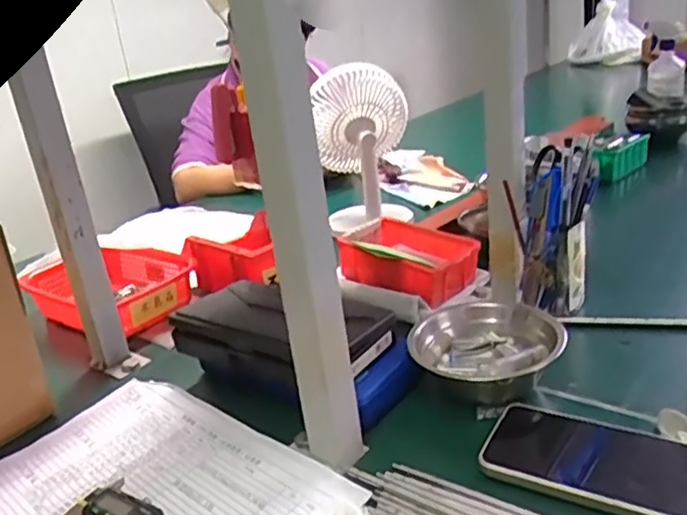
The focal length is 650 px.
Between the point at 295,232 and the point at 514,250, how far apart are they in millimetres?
319

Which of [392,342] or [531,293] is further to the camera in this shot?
[531,293]

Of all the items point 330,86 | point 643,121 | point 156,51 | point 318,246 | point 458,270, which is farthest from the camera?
point 156,51

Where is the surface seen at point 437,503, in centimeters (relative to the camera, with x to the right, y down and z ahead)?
(6.4, 16.7, 44.3)

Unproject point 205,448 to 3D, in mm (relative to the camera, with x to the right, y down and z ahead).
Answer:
(-113, 157, 537)

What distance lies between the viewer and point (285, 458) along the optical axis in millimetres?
508

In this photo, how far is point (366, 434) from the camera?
516mm

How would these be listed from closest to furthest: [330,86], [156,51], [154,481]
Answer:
[154,481]
[330,86]
[156,51]

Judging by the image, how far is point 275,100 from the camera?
0.39 metres

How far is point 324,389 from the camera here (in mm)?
470

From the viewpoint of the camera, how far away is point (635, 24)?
1.56 metres

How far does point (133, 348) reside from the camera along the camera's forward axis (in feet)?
2.30

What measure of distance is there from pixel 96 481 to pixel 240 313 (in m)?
0.18

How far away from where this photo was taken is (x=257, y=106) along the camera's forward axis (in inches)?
15.70

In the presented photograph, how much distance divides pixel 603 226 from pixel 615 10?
2.408 feet

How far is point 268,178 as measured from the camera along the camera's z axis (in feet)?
1.37

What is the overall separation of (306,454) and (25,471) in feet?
0.77

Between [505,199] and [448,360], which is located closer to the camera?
[448,360]

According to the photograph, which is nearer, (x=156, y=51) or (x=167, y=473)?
(x=167, y=473)

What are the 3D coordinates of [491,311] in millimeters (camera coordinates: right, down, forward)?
(137, 50, 606)

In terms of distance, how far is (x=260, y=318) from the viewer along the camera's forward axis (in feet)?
1.90

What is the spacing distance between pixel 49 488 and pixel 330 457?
225 millimetres

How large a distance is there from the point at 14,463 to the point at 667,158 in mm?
1094
